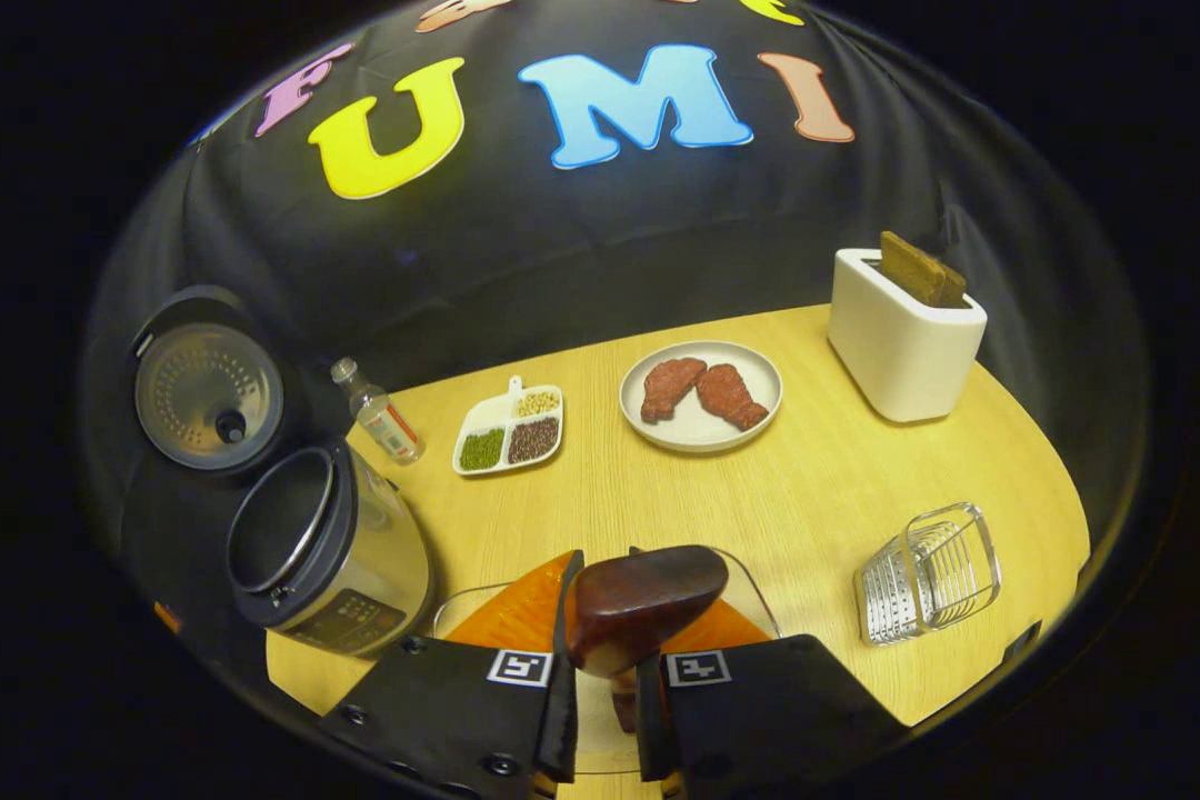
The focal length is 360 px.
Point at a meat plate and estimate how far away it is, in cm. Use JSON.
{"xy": [697, 431], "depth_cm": 38.1}
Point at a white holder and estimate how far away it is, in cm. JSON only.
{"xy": [903, 342], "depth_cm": 25.4}
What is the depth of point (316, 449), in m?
0.279
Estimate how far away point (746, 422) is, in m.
0.358
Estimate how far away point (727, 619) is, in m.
0.085
